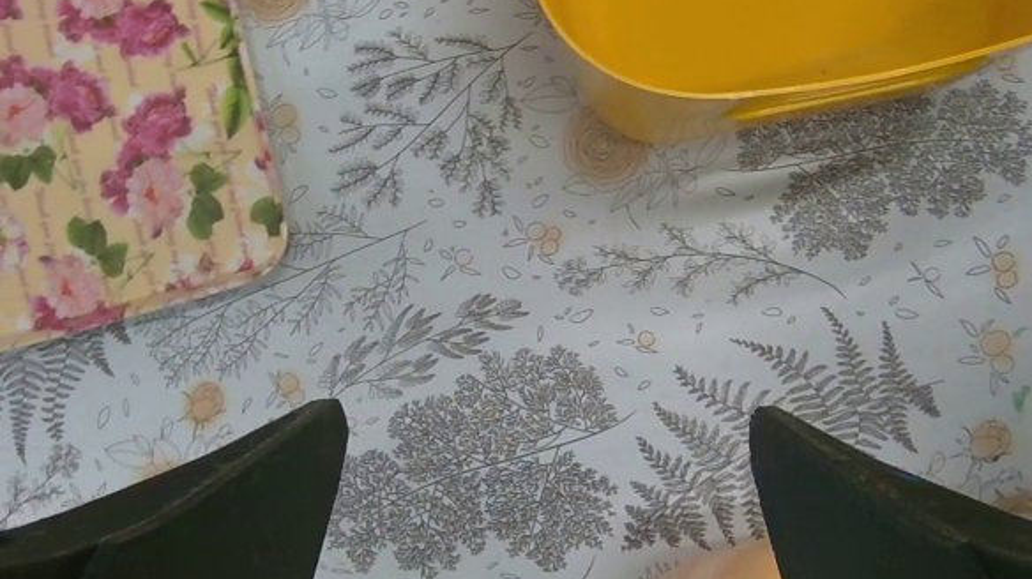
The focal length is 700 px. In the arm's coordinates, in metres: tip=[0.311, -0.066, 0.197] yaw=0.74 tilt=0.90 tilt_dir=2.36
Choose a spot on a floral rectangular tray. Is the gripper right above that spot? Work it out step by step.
Floral rectangular tray: pixel (138, 189)
Where the gripper would land: (573, 384)
Offset right in the picture ≈ -0.215 m
Offset up in the picture ≈ 0.095 m
Picture right, in the arm's axes = (cos(yaw), sin(yaw)) = (cos(0.74), sin(0.74)) = (0.738, 0.674)
Picture up, in the arm's axes = (-sin(yaw), cos(yaw)) = (-0.674, 0.738)
Move = offset right · picture right + offset up · picture up = -0.215 · (0.738, 0.674) + 0.095 · (-0.674, 0.738) = (-0.223, -0.075) m
Target = tip + move = (0.311, -0.066) + (-0.223, -0.075) = (0.088, -0.141) m
Length of the move = √((-0.223)² + (-0.075)²) = 0.235 m
Lined up (within 0.02 m)? 0.235 ≥ 0.02, so no
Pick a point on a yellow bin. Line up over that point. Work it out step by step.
Yellow bin: pixel (713, 20)
Where the gripper would land: (573, 384)
Offset right in the picture ≈ 0.063 m
Offset up in the picture ≈ 0.166 m
Picture right, in the arm's axes = (cos(yaw), sin(yaw)) = (cos(0.74), sin(0.74)) = (0.738, 0.674)
Picture up, in the arm's axes = (-sin(yaw), cos(yaw)) = (-0.674, 0.738)
Move = offset right · picture right + offset up · picture up = 0.063 · (0.738, 0.674) + 0.166 · (-0.674, 0.738) = (-0.065, 0.165) m
Target = tip + move = (0.311, -0.066) + (-0.065, 0.165) = (0.246, 0.099) m
Length of the move = √((-0.065)² + 0.165²) = 0.177 m
Lined up to begin with (within 0.02 m)? 0.177 ≥ 0.02, so no
